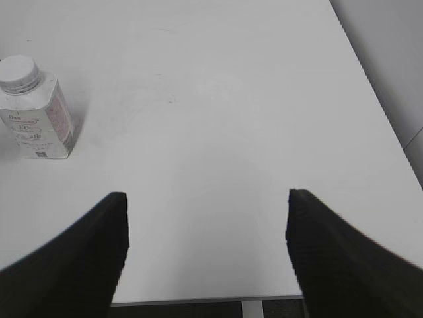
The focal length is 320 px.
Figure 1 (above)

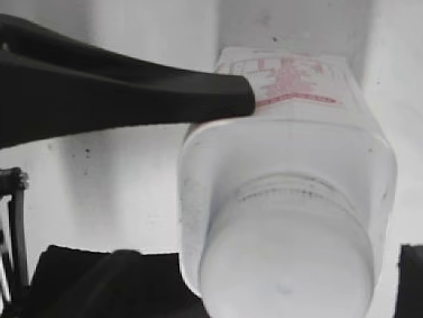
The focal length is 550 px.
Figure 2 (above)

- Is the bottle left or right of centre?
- right
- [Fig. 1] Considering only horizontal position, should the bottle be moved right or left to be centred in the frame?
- right
